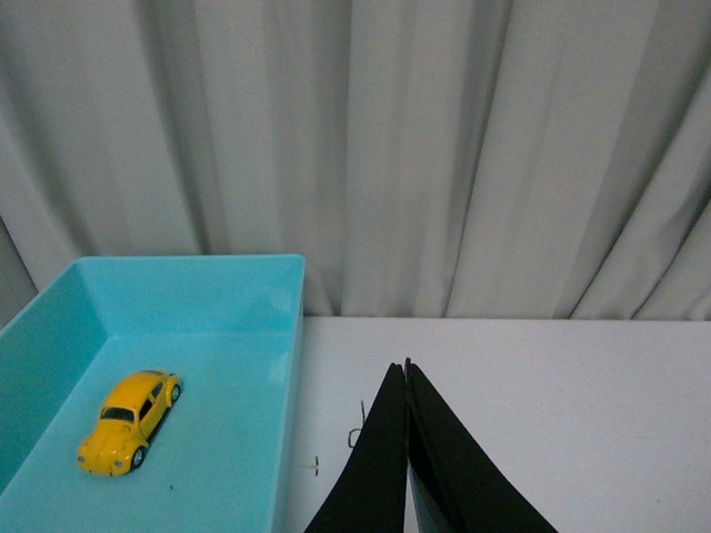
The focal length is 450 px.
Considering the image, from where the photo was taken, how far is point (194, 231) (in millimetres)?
469

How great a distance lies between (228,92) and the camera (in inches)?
15.22

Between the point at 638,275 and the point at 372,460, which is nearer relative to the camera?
the point at 372,460

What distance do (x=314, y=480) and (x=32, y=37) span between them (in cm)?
44.4

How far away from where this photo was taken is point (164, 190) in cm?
43.6

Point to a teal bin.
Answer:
[190,298]

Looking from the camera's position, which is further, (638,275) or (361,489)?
(638,275)

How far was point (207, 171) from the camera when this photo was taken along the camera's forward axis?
44.3cm

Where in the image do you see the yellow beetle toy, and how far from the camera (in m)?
[128, 420], 0.367 m

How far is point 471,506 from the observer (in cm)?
6.1

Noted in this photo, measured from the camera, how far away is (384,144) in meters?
0.41

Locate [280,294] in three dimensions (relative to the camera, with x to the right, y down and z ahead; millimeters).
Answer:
(-81, 24, 483)

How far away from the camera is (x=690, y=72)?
15.10 inches

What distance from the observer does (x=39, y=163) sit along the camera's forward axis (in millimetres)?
430

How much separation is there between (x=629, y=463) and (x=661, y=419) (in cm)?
7.3

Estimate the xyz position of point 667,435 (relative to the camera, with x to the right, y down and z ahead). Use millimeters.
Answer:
(294, 153, 413)

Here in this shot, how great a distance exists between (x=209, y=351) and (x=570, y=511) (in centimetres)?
37.4

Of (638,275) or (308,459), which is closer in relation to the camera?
(308,459)

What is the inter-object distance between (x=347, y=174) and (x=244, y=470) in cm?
28.1
